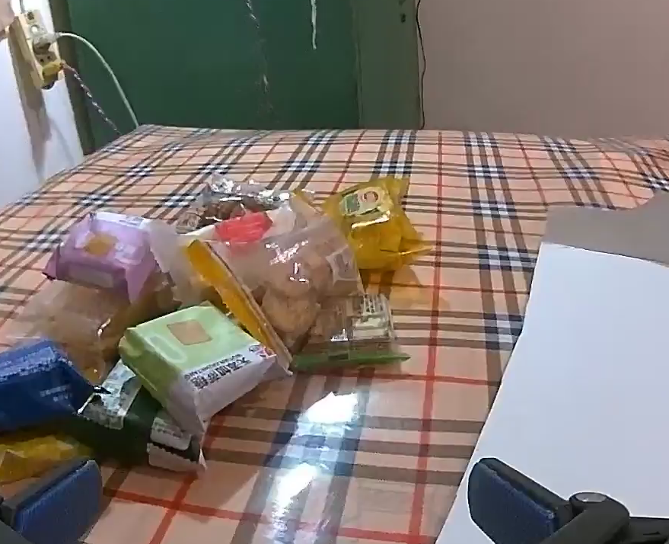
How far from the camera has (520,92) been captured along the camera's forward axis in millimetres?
1562

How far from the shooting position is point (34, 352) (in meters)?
0.231

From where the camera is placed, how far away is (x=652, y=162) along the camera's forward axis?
1.761 feet

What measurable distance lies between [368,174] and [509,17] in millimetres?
1212

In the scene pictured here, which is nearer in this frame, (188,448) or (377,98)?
(188,448)

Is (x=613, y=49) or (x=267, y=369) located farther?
(x=613, y=49)

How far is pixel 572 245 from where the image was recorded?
0.384 meters

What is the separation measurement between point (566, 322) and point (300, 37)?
71.8cm

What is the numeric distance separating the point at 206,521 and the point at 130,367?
7.9 centimetres

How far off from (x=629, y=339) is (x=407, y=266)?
15.6 cm

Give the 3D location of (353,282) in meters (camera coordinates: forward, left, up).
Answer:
(0.318, -0.011, -0.006)

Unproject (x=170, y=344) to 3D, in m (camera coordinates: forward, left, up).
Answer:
(0.245, 0.073, -0.032)

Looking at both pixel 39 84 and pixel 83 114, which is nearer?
pixel 39 84

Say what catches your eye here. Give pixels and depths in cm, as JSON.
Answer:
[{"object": "green packet", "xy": [199, 361], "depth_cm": 23.8}]

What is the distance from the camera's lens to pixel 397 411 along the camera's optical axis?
262 millimetres

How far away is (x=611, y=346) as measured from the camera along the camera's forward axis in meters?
0.289

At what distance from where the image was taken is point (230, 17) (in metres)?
0.878

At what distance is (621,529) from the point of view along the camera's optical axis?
7.4 centimetres
